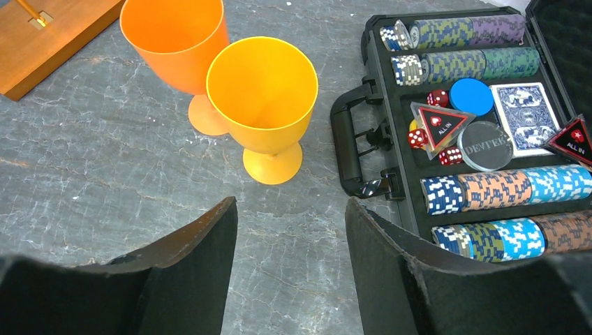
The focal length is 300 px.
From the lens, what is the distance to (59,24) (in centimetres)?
41.7

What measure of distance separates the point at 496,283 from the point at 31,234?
0.457 metres

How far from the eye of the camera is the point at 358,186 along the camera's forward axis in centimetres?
35.0

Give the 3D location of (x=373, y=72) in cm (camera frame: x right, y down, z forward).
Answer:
(10.0, -12.2, 38.3)

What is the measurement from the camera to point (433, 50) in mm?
376

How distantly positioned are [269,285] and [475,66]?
0.348 metres

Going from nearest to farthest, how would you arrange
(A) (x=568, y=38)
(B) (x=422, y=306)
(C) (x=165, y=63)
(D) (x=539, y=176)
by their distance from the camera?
1. (B) (x=422, y=306)
2. (C) (x=165, y=63)
3. (D) (x=539, y=176)
4. (A) (x=568, y=38)

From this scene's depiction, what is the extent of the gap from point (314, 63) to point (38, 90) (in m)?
0.379

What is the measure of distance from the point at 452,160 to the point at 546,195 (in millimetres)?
98

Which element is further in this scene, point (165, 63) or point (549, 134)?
point (549, 134)

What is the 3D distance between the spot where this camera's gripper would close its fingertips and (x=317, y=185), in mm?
224

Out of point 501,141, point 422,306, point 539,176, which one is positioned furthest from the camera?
point 501,141

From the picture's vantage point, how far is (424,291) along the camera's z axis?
6.1cm

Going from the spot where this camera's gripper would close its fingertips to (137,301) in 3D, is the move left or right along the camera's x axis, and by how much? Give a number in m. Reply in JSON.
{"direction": "left", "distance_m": 0.027}

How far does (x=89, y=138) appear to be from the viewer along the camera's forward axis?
1.269ft

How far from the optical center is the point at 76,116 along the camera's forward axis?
39.6 cm

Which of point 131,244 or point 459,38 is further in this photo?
point 459,38

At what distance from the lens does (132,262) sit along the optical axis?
2.79 inches

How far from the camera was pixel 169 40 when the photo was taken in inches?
11.66

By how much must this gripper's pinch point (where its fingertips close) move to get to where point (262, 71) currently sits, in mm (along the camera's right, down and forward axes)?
(-27, -104, 121)

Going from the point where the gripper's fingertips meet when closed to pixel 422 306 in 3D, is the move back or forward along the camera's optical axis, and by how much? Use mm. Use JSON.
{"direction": "back", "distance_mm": 88}

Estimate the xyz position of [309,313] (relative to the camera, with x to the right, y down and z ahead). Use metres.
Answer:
(0.016, 0.158, 0.327)

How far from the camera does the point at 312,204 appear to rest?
1.197ft

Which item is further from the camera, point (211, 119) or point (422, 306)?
point (211, 119)

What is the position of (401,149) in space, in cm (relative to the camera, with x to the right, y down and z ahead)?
(11.8, -2.1, 33.2)

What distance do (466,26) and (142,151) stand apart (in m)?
0.434

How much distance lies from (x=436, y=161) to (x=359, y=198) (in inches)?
3.73
